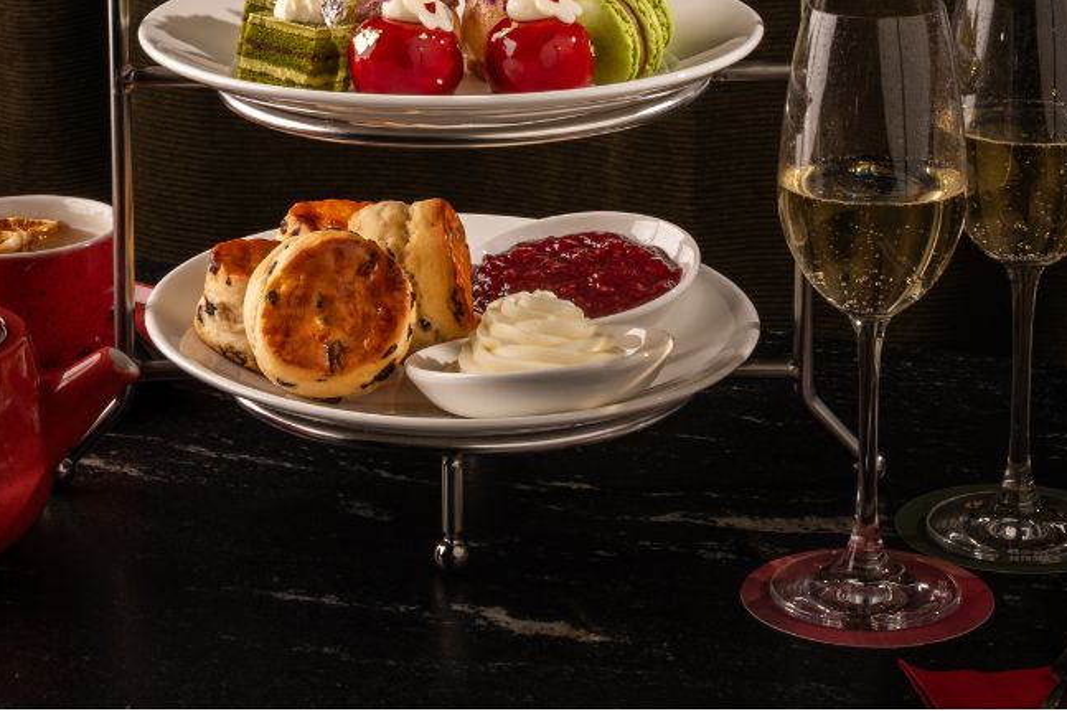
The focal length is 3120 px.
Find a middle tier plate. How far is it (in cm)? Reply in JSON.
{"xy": [469, 108], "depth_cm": 110.3}
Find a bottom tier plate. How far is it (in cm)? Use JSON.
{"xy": [418, 421], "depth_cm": 110.8}
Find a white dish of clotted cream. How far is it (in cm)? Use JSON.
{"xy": [536, 360], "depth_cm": 112.0}
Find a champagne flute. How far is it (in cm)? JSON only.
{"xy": [871, 253], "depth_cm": 106.6}
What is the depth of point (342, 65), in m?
1.168
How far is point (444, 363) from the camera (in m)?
1.143
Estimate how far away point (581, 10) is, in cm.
117.4
